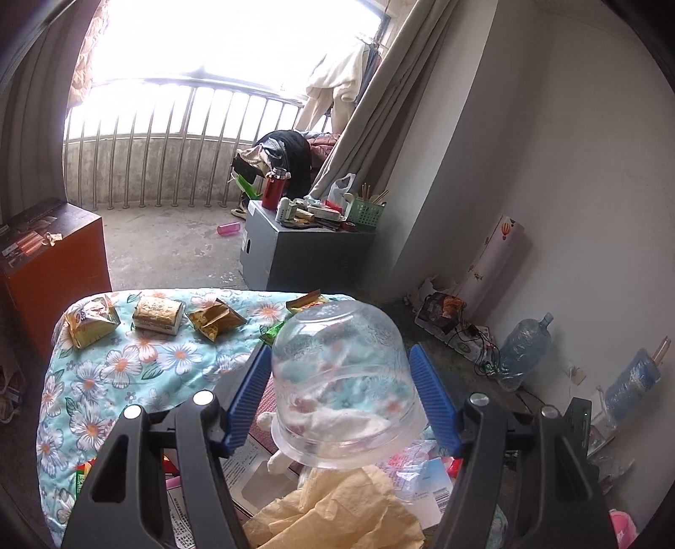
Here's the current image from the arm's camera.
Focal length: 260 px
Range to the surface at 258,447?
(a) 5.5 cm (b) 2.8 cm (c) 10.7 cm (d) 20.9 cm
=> d
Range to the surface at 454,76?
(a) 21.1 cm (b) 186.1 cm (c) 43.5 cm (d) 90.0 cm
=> d
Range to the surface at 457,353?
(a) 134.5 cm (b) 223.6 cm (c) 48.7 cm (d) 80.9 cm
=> a
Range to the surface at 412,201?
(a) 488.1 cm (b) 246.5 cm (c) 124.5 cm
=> c
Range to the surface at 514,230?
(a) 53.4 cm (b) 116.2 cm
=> b
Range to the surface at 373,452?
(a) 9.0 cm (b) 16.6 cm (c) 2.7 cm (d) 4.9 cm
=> a
